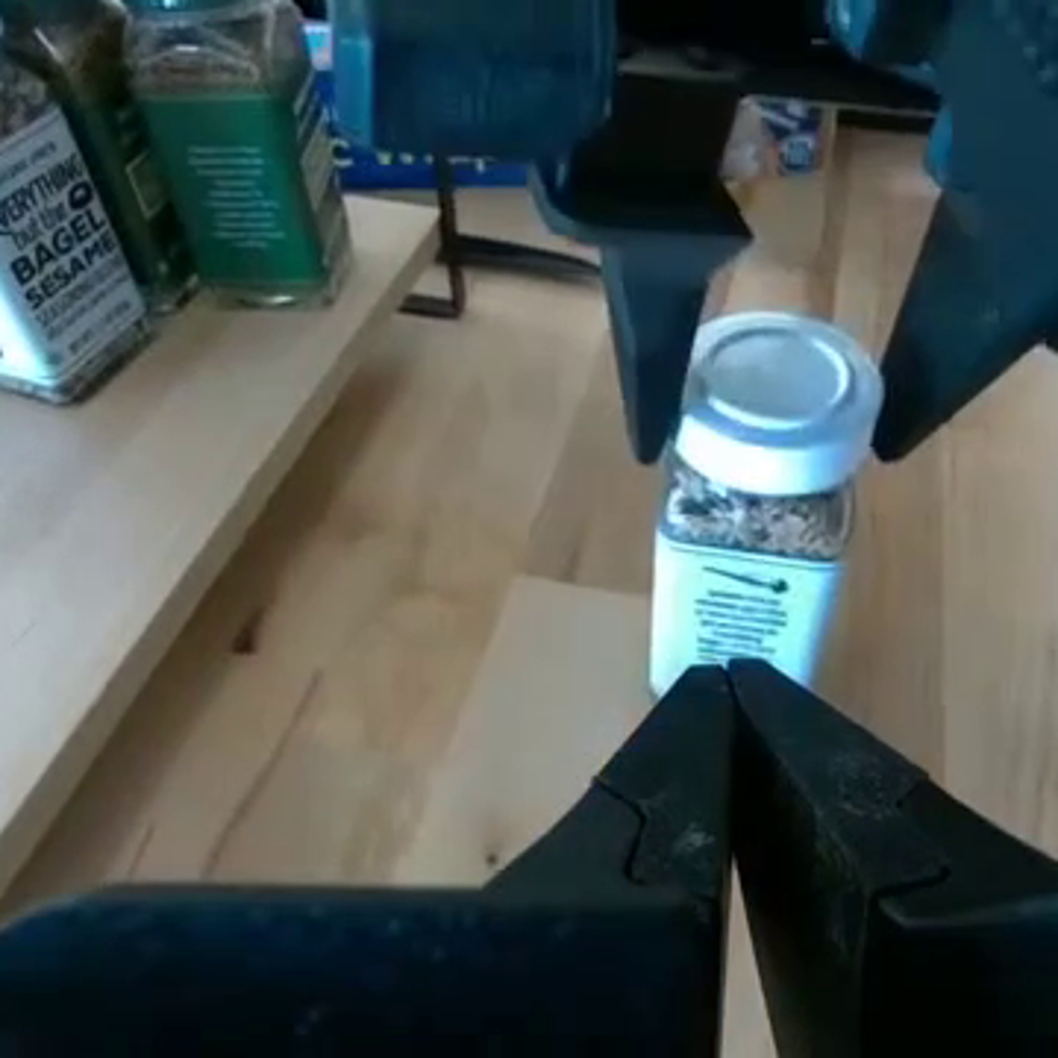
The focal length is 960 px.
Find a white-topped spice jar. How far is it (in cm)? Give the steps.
Position in the image: (783, 398)
Endpoints: (669, 491), (850, 531)
Size in pixels = sqrt((850 - 669)^2 + (531 - 491)^2) = 185 px
True size ≈ 4.0 cm
Depth = focal length * true size / size in pixels = 960 * 4.0 / 185 = 20.8 cm
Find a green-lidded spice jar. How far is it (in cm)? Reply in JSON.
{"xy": [216, 48], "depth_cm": 24.7}
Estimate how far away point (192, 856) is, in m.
0.24
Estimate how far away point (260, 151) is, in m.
0.27
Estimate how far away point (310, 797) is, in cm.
24.8
